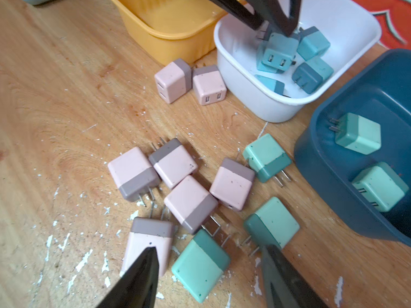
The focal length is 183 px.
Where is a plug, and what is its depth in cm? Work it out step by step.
Position in the image: (188, 202)
Edges: (174, 189), (206, 219)
Span in the image = √((206 − 174)² + (219 − 189)²) = 44 px
Actual span ≈ 4.5 cm
Distance from the camera = focal length × actual span ÷ span in the image = 183 × 4.5 ÷ 44 = 18.7 cm
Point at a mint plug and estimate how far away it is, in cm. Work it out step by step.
Position in the image: (199, 264)
Edges: (182, 251), (218, 278)
Span in the image = √((218 − 182)² + (278 − 251)²) = 45 px
Actual span ≈ 4.1 cm
Distance from the camera = focal length × actual span ÷ span in the image = 183 × 4.1 ÷ 45 = 16.7 cm
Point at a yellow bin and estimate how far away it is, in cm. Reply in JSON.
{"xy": [170, 45], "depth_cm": 24.8}
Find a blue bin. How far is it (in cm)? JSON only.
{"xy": [322, 167], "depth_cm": 18.9}
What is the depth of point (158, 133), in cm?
25.2
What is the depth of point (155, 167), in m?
0.207
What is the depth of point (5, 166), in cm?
21.9
